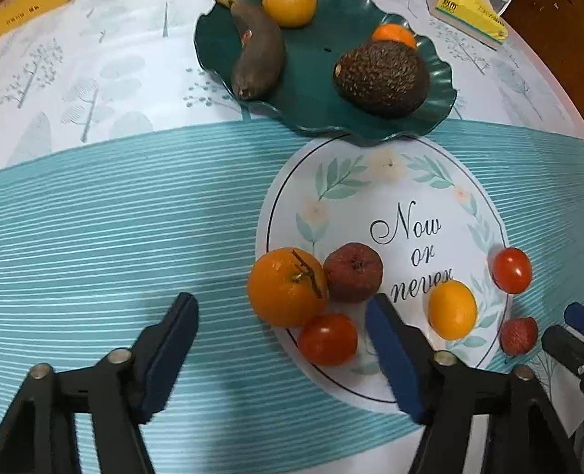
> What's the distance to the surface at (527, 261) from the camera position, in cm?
16.7 cm
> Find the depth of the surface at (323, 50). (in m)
0.233 m
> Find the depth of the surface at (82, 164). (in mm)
168 mm
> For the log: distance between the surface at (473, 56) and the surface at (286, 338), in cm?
43.2 cm
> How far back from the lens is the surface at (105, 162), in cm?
17.2 cm
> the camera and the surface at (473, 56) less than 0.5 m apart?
Yes
